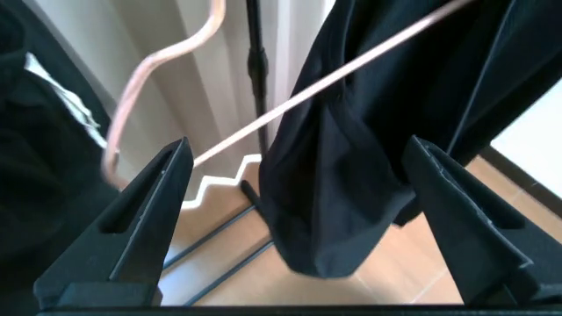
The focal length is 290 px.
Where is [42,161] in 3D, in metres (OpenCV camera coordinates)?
(-0.236, 0.004, 0.285)

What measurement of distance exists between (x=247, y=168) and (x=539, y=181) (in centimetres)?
121.0

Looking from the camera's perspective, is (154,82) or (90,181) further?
(154,82)

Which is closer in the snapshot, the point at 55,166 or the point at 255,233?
the point at 55,166

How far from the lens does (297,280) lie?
3.470ft

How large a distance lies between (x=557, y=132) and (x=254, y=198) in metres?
1.162

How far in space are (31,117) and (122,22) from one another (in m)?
0.329

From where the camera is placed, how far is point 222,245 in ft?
3.693

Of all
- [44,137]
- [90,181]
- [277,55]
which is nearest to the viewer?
[44,137]

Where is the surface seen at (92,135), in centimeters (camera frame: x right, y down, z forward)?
(-24.6, -2.9, 37.9)

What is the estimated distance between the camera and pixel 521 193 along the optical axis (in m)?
1.213

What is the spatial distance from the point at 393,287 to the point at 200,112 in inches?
36.16

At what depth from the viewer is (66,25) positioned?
0.477 metres

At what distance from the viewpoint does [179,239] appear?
3.736 feet

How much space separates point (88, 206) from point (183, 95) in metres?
0.441

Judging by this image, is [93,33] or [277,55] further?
[277,55]

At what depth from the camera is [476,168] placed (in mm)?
1288

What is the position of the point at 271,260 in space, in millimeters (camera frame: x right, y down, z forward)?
(-22, 395, 1093)

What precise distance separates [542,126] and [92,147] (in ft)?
4.656

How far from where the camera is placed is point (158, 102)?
69.8 cm

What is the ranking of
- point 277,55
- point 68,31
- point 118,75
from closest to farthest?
point 68,31, point 118,75, point 277,55

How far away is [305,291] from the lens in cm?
103.1

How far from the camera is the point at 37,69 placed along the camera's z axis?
0.275 metres
